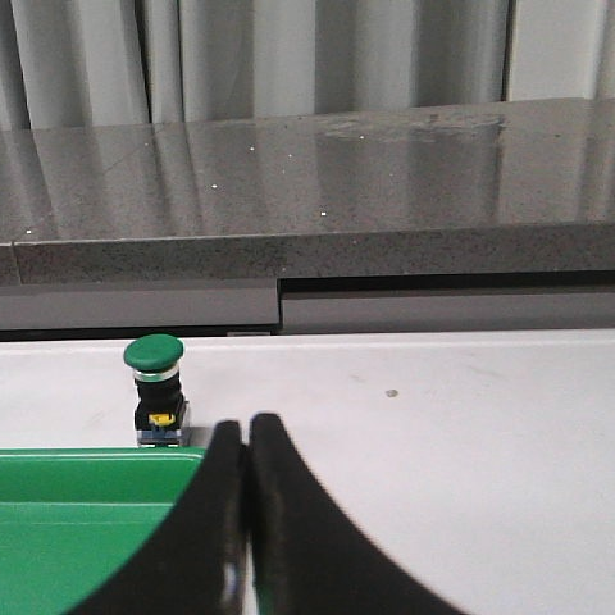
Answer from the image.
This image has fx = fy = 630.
The forward distance from the fingertips along the gripper's axis to the green button at column 153, row 352 is 258 millimeters.
Aligning the TCP with the green button at column 153, row 352 requires a shift to the left.
